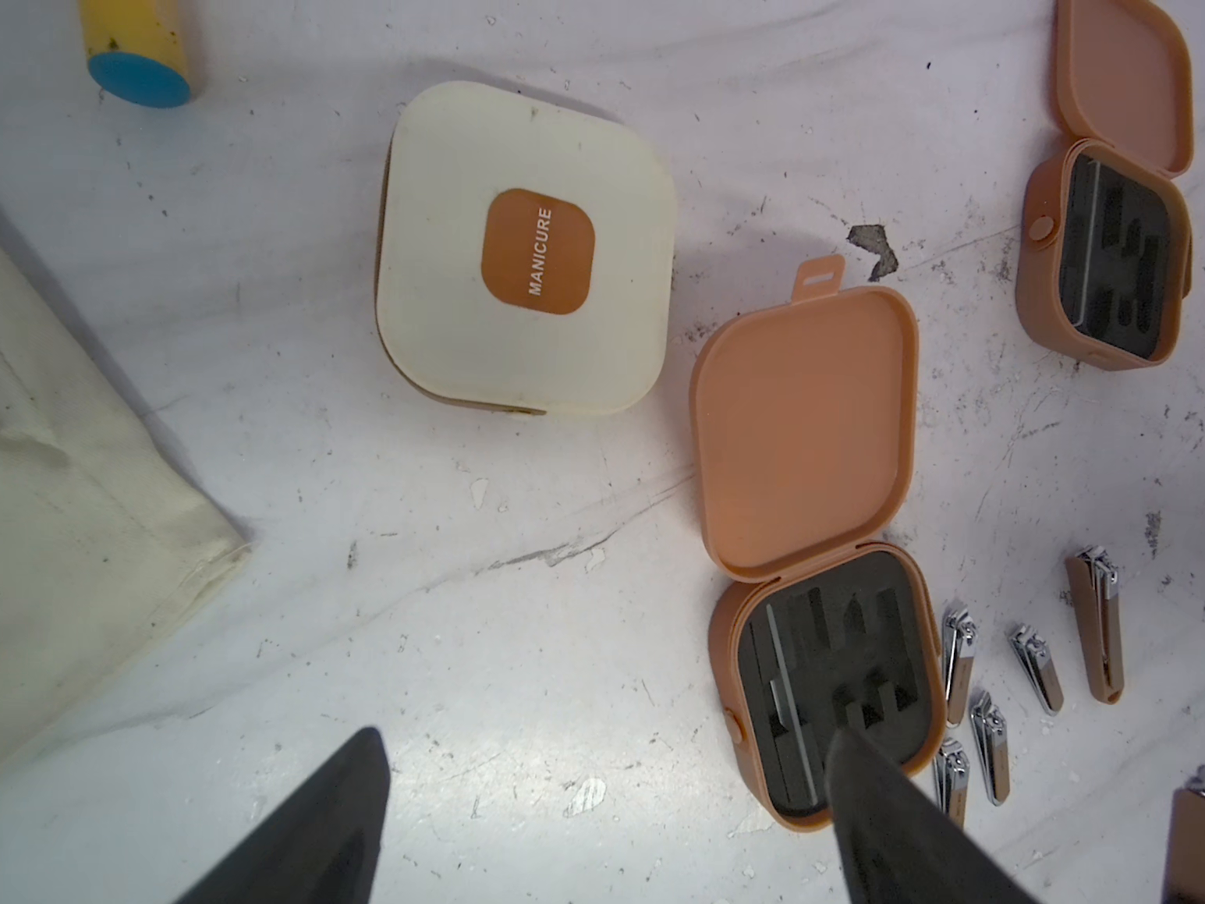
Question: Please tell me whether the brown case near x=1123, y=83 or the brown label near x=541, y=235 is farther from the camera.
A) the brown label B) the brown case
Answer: B)

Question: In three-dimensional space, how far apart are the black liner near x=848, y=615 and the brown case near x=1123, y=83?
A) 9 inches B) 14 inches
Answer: B)

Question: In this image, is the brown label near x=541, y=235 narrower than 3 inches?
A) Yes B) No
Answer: A)

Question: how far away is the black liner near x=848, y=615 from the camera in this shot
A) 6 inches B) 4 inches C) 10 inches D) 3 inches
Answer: C)

